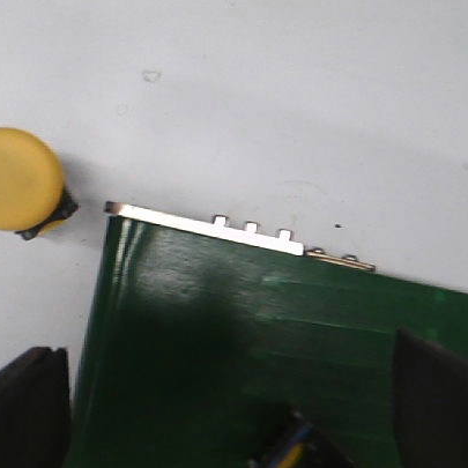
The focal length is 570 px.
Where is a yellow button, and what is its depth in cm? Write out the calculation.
Location: (6, 172)
Opposite edges: (8, 128), (8, 229)
Size in the image = 229 - 128 = 101 px
Actual size ≈ 3.7 cm
Depth = focal length * actual size / size in the image = 570 * 3.7 / 101 = 20.9 cm
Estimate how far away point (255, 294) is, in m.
0.232
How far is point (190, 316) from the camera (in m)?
0.228
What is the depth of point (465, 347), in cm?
24.7
